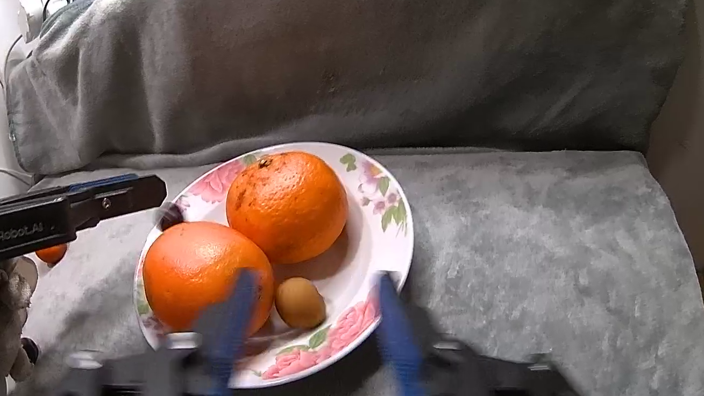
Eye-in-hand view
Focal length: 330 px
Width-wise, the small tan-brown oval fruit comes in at 24 mm.
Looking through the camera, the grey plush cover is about 160 mm away.
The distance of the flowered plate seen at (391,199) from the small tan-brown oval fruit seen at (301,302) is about 81 mm.
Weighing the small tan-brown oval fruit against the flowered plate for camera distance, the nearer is the small tan-brown oval fruit.
